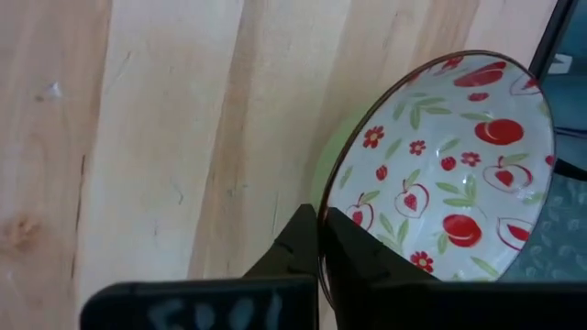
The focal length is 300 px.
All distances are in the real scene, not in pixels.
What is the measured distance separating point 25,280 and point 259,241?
10.4 cm

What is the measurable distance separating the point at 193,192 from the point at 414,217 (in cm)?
12.0

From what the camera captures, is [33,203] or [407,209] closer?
[33,203]

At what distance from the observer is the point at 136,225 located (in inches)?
5.46

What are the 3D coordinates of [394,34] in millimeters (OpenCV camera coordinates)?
(59, -80, 177)

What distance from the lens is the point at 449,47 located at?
200 millimetres

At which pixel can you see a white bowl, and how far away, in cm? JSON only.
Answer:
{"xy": [449, 174], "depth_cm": 16.4}

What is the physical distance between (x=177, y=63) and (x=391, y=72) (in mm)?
124

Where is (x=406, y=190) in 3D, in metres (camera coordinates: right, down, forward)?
(0.062, 0.013, 0.165)

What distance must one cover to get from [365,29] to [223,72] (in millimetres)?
86

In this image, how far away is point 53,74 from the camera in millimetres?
111

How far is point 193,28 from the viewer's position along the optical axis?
12.8cm

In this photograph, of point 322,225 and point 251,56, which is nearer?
point 322,225

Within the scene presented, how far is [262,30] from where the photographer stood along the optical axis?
142mm

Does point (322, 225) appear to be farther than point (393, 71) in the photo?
No

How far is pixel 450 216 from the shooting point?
16.6cm

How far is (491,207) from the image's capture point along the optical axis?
16.1 cm

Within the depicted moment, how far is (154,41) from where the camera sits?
123 mm
